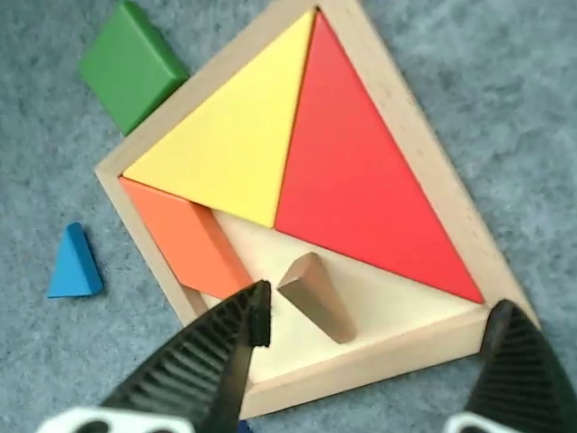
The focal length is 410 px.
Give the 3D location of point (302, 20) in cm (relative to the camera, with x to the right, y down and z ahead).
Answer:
(0.4, -5.6, 11.7)

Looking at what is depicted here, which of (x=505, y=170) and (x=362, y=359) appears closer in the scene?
(x=505, y=170)

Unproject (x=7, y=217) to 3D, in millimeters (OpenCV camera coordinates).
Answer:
(-148, 1, 219)

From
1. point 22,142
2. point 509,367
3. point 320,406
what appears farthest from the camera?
point 22,142

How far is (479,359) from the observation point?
128 millimetres

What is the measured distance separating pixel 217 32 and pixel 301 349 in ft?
0.385

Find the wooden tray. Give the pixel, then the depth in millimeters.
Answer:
[379, 360], 136 millimeters

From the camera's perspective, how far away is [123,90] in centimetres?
15.3

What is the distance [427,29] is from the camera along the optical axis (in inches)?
4.44

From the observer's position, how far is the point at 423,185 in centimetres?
11.3

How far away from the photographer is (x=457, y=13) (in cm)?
10.9

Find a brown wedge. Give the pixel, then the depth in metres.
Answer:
(315, 294), 0.129 metres

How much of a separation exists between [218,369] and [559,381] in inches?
2.79

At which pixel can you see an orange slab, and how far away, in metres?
(188, 238), 0.155 metres

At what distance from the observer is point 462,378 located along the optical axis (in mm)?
132

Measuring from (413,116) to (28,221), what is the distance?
0.644 feet

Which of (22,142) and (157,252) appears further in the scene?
(22,142)

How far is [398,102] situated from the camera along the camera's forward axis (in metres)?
0.111

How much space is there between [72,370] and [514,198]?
23.3 centimetres

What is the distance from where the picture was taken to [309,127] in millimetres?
123
